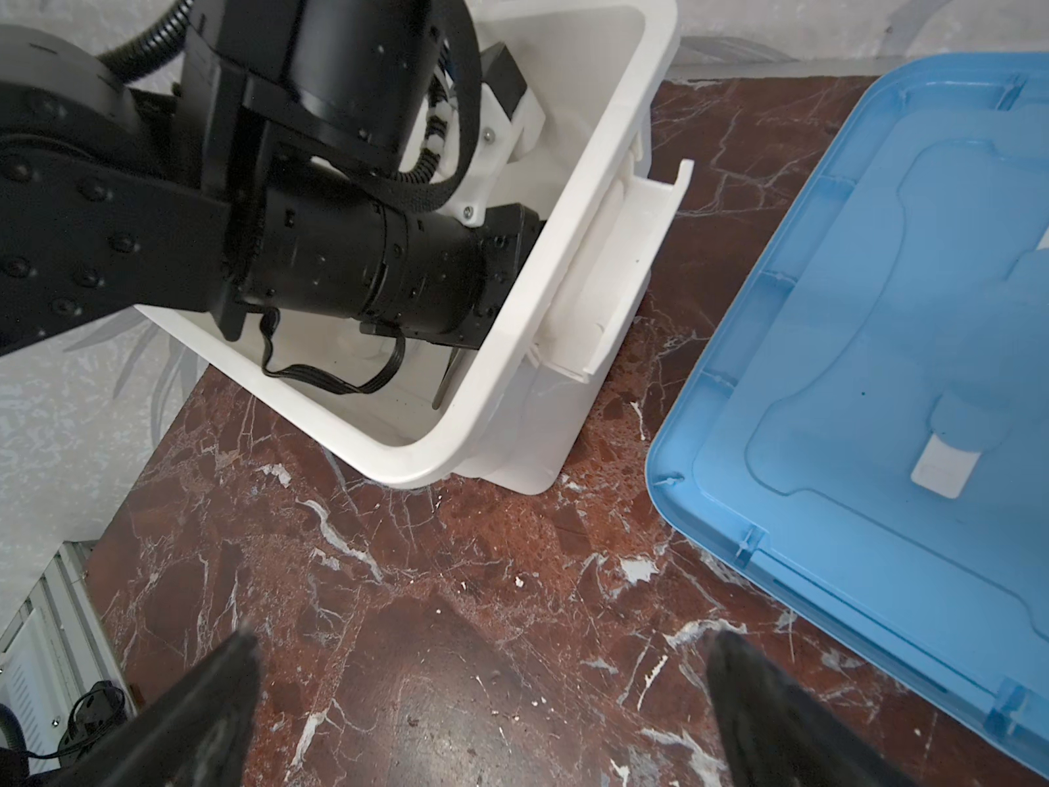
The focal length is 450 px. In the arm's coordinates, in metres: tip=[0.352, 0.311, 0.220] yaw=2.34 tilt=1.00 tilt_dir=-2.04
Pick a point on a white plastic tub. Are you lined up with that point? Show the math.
White plastic tub: at (592, 48)
Where the gripper would land, going straight down: (633, 635)
Offset right in the picture ≈ 0.044 m (measured in the arm's xy plane; from this camera angle, the point appears left of the landing spot)
Offset up in the picture ≈ 0.240 m
Picture right, in the arm's axes = (cos(yaw), sin(yaw)) = (cos(2.34), sin(2.34)) = (-0.696, 0.718)
Picture up, in the arm's axes = (-sin(yaw), cos(yaw)) = (-0.718, -0.696)
Move = offset right × picture right + offset up × picture up = 0.044 × (-0.696, 0.718) + 0.240 × (-0.718, -0.696) = (-0.203, -0.135) m
Target = tip + move = (0.352, 0.311) + (-0.203, -0.135) = (0.149, 0.176) m
Length of the move = √((-0.203)² + (-0.135)²) = 0.244 m
Lined up (within 0.02 m)? 0.244 ≥ 0.02, so no
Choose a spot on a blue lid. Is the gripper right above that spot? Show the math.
Blue lid: at (886, 456)
Where the gripper would land, going straight down: (633, 635)
Offset right in the picture ≈ 0.144 m
Offset up in the picture ≈ 0.079 m
Picture right, in the arm's axes = (cos(yaw), sin(yaw)) = (cos(2.34), sin(2.34)) = (-0.696, 0.718)
Picture up, in the arm's axes = (-sin(yaw), cos(yaw)) = (-0.718, -0.696)
Move = offset right × picture right + offset up × picture up = 0.144 × (-0.696, 0.718) + 0.079 × (-0.718, -0.696) = (-0.157, 0.048) m
Target = tip + move = (0.352, 0.311) + (-0.157, 0.048) = (0.195, 0.359) m
Length of the move = √((-0.157)² + 0.048²) = 0.164 m
Lined up (within 0.02 m)? 0.164 ≥ 0.02, so no
